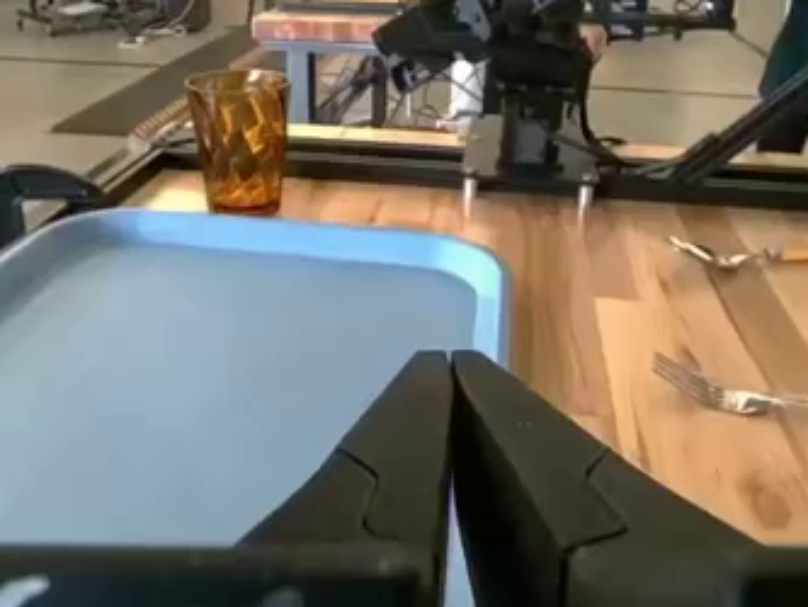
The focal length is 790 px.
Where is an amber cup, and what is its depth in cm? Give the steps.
Location: (236, 98)
Endpoints: (197, 143), (285, 143)
Size in pixels = 285 - 197 = 88 px
True size: about 7.6 cm
Depth = focal length * true size / size in pixels = 790 * 7.6 / 88 = 68.2 cm
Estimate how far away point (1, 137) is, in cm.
371.1
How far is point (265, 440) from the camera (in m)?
0.410
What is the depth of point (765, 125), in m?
0.695
